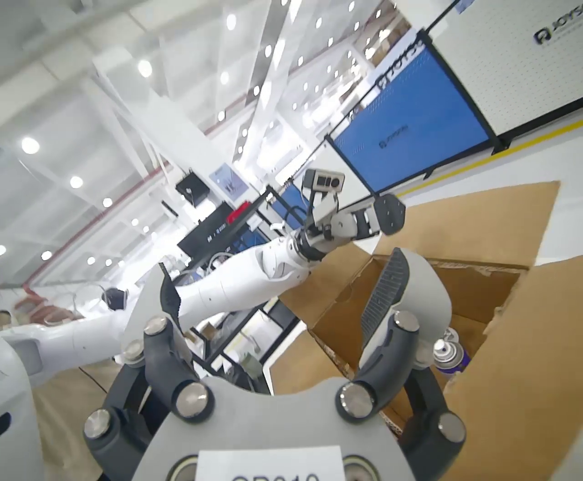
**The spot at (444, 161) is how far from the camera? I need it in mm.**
2043

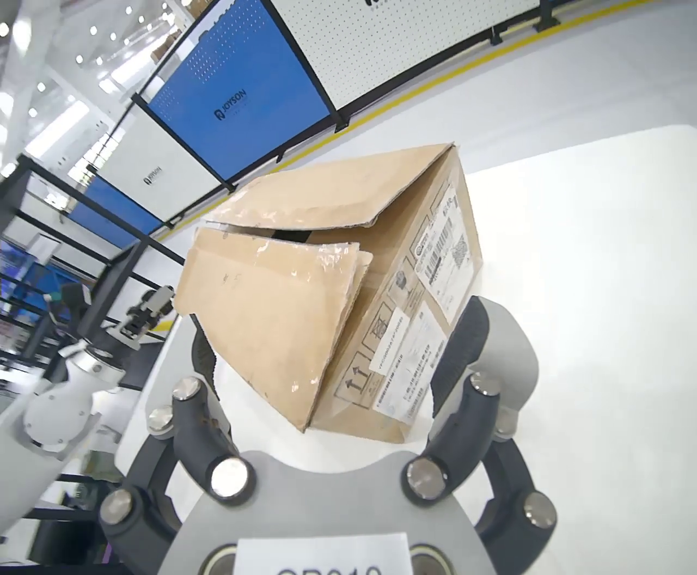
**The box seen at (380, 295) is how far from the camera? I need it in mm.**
179

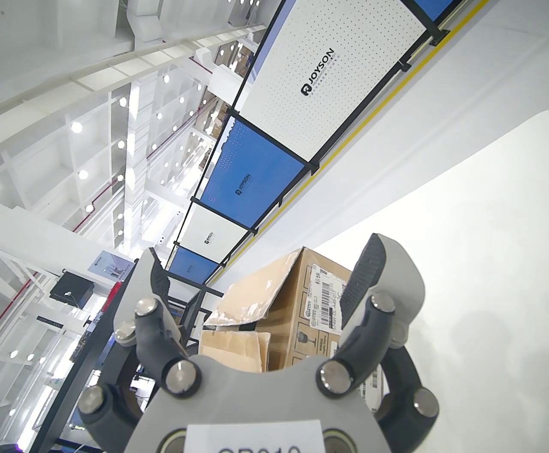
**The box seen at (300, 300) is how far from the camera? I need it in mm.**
260

